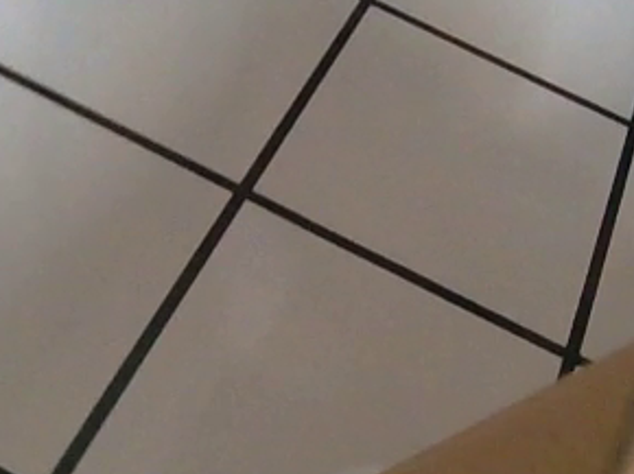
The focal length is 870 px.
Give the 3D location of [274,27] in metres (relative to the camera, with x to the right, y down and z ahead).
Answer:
(-0.014, -0.068, 0.283)

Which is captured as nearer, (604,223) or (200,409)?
(200,409)

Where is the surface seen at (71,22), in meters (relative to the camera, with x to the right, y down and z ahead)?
(-0.075, -0.065, 0.262)

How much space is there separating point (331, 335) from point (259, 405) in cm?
2.8

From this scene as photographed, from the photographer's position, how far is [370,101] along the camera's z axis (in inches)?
10.79

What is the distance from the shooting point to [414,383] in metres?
0.22

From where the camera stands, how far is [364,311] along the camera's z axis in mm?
229

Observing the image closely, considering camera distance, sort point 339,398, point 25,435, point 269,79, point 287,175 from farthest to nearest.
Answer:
1. point 269,79
2. point 287,175
3. point 339,398
4. point 25,435

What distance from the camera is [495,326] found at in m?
0.24

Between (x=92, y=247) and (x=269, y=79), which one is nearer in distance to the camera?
(x=92, y=247)

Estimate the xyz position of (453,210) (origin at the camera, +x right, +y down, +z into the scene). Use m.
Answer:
(0.040, -0.007, 0.257)

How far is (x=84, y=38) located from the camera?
0.852ft

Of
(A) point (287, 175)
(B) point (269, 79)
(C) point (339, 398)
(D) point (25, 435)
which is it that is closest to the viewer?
(D) point (25, 435)

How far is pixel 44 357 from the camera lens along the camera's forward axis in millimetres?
199

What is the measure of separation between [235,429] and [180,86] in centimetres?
10.9

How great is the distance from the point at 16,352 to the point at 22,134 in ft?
0.22

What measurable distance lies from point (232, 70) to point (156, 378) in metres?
0.11

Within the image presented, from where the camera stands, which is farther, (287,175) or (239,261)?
(287,175)

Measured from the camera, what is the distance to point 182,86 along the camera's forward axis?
0.26 m

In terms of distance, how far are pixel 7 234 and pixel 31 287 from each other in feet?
0.06

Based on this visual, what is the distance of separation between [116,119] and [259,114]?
4.2 centimetres

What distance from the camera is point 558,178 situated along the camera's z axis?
0.28 m

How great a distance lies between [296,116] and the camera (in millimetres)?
263
